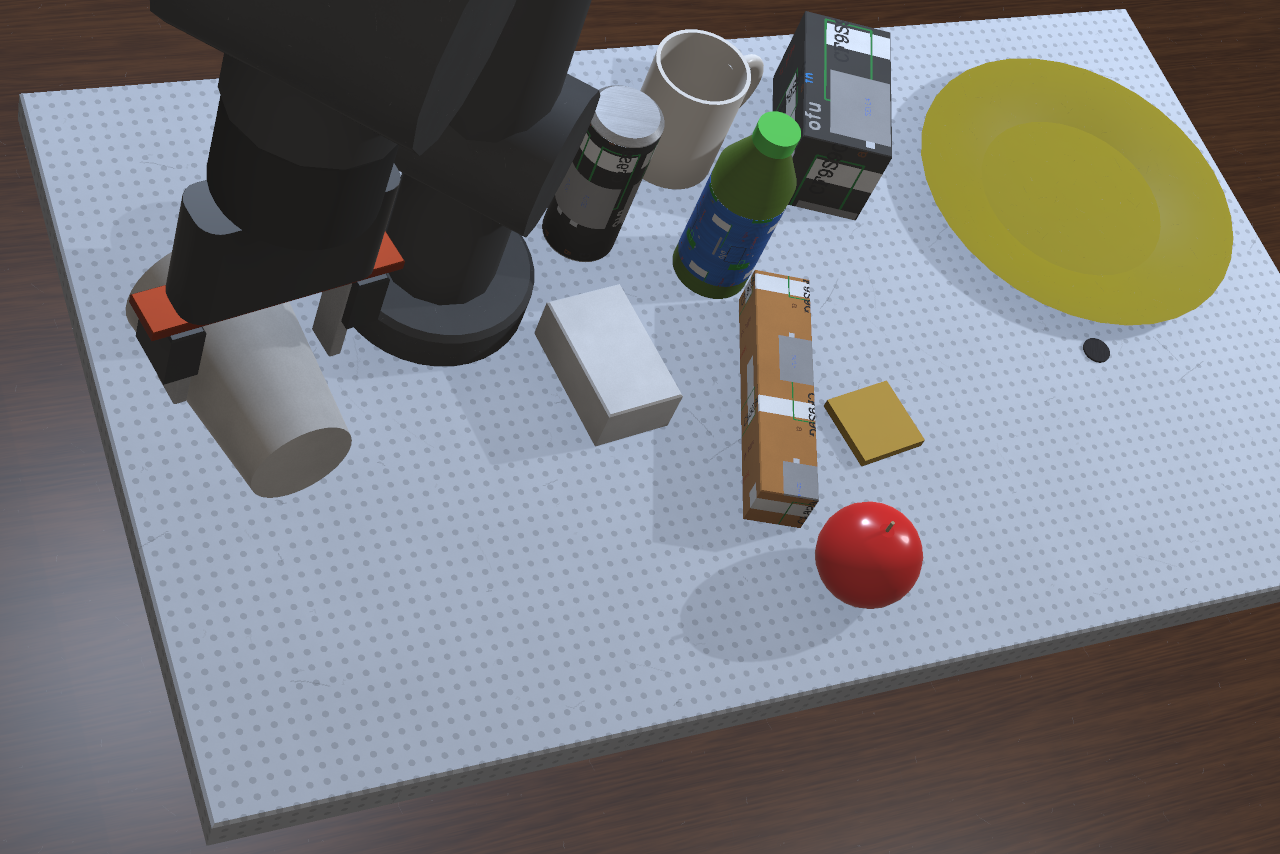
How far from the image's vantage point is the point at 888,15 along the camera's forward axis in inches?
120.80

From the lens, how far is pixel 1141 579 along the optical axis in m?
1.458

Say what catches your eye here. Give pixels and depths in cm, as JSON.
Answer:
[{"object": "can", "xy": [604, 175], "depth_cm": 139.2}, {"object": "block", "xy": [607, 364], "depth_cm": 138.2}]

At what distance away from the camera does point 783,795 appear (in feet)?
7.612

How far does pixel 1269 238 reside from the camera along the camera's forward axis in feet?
9.959

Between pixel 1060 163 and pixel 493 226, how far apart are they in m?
0.553

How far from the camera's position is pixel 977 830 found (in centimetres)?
236.5

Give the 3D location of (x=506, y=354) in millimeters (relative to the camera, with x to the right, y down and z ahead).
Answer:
(-90, -49, 1411)

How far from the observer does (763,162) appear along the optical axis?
4.555 ft

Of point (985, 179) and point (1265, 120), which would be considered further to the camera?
point (1265, 120)

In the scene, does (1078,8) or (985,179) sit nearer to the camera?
(985,179)

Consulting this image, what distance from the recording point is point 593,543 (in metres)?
1.349

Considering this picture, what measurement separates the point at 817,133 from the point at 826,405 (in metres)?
0.199

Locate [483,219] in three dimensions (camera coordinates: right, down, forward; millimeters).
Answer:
(-98, -129, 1305)

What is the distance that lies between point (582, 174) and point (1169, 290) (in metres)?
0.492

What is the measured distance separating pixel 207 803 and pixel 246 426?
0.329 metres

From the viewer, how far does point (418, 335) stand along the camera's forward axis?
135.9cm

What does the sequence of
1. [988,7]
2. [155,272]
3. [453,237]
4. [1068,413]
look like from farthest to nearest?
1. [988,7]
2. [1068,413]
3. [453,237]
4. [155,272]
